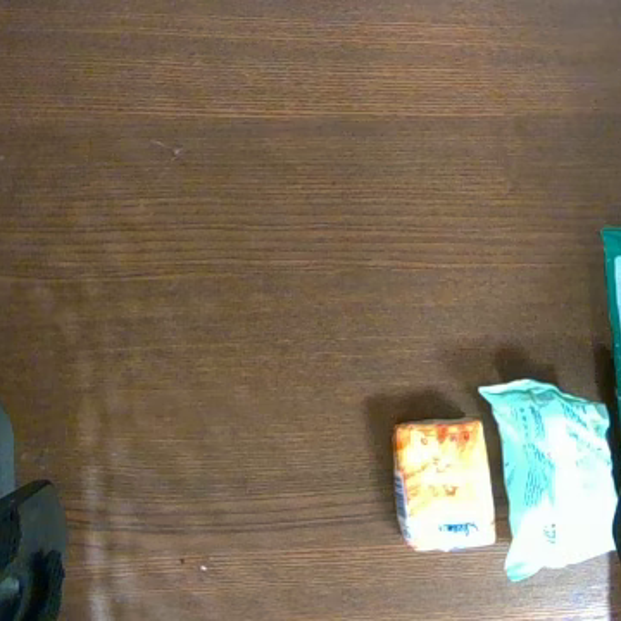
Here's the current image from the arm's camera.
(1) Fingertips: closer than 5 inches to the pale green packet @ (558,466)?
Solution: no
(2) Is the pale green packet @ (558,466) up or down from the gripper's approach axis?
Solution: down
